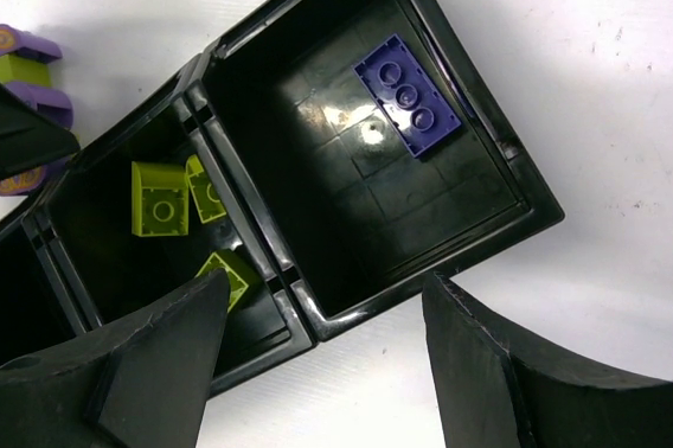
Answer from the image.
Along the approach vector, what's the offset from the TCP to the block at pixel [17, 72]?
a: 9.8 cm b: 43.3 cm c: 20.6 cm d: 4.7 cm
c
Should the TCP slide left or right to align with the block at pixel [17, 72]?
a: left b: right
a
